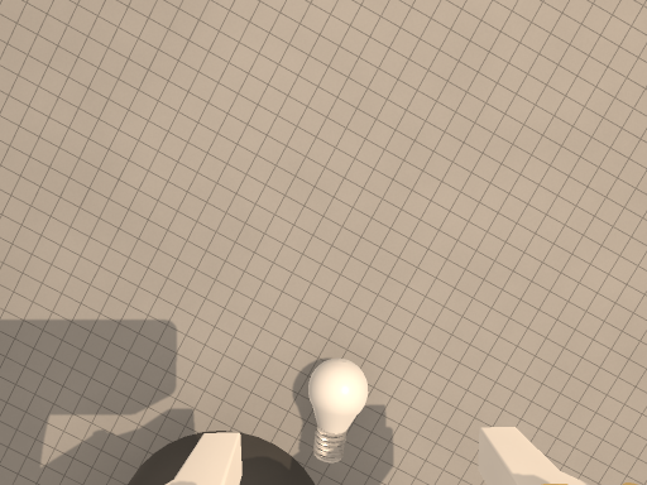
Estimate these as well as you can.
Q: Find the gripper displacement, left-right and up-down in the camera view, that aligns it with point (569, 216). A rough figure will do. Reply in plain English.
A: Relative to where the gripper currently aims, point (569, 216) lies 87mm right and 58mm up.
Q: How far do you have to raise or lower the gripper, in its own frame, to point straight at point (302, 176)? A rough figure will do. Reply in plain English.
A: In the tool frame, the up-or-down offset from the tool line to point (302, 176) is 74mm up.
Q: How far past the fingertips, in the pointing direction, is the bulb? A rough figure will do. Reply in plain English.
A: The approach-axis offset between the TCP and the bulb is 34mm.
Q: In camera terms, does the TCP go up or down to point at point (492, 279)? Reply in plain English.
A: Going by the hand-eye camera, the hand must shift toward point (492, 279) up.
